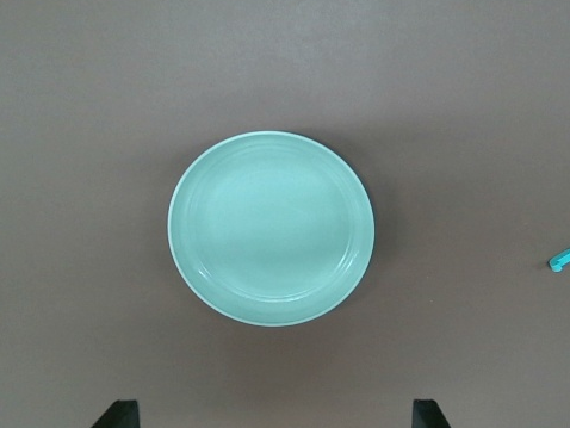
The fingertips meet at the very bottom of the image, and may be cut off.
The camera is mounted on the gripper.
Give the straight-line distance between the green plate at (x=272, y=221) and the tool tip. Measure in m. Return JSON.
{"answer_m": 0.305}
